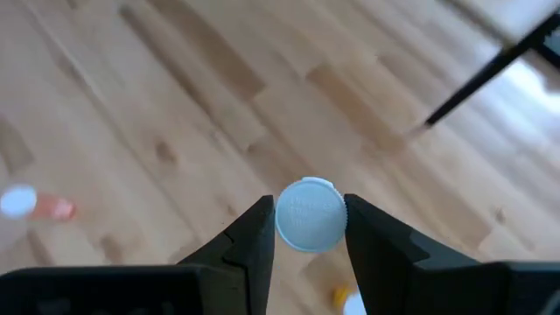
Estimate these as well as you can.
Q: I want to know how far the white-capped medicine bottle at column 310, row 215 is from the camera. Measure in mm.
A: Somewhere near 98 mm.
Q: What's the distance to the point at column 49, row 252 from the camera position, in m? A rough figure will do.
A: 0.30 m from the camera.
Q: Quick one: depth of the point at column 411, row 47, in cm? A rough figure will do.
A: That's 39 cm.
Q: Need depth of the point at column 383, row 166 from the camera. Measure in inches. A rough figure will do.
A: The depth is 13 in.
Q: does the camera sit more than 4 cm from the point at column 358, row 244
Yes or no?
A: Yes.
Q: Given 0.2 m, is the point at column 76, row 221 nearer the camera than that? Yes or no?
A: No.
